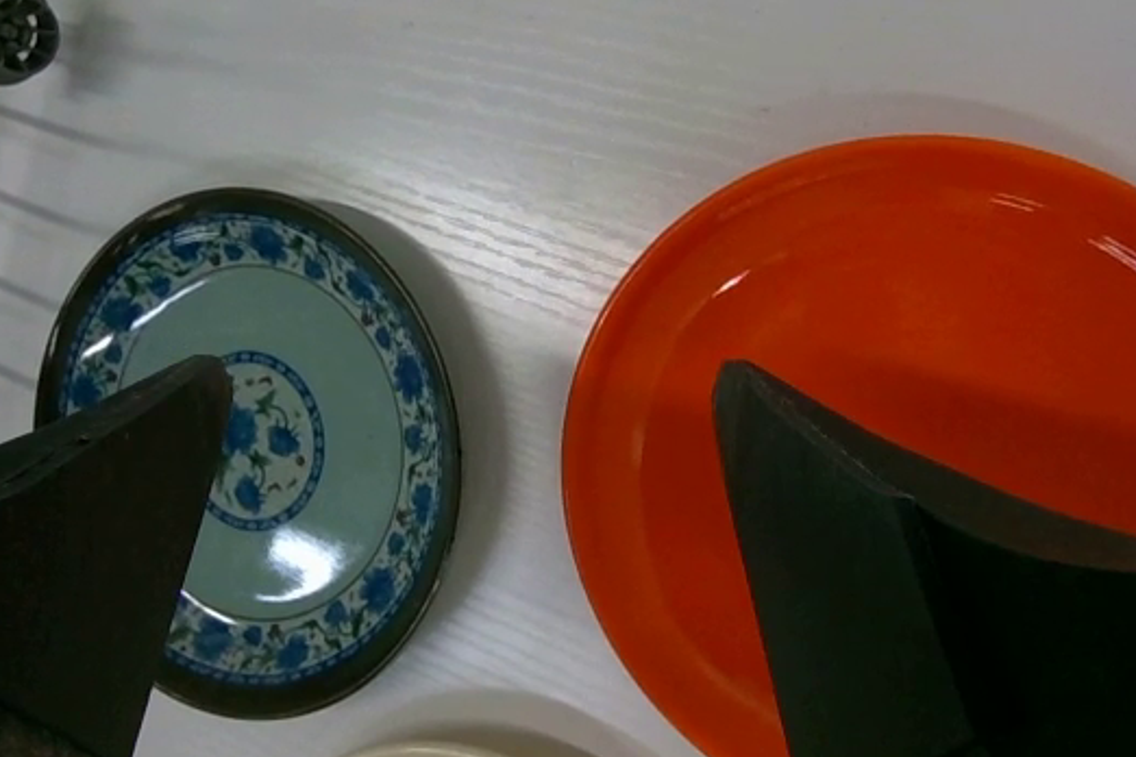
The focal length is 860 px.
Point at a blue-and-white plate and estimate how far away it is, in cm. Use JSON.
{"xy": [253, 440], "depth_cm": 25.6}
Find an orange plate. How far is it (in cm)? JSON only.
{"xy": [895, 407], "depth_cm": 19.2}
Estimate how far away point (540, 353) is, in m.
0.227
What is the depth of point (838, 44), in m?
0.202
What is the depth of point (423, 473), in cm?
23.1
